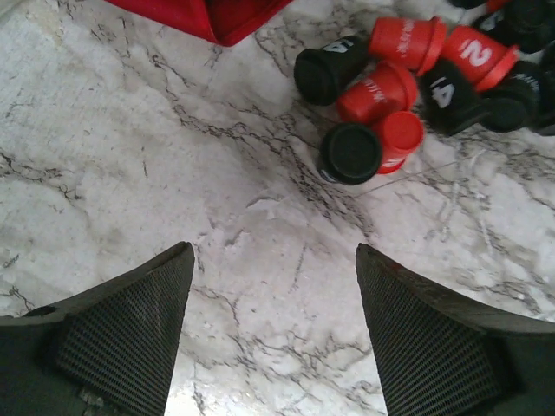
camera range to the spot at pixel 114,192 (millimeters) = 211
relative depth the spot at pixel 479,152 wrt the spot at pixel 38,355 (millimeters) = 188
estimated depth of the spot at pixel 270,61 (millimeters) = 229
the spot at pixel 119,170 depth (millimeters) = 212
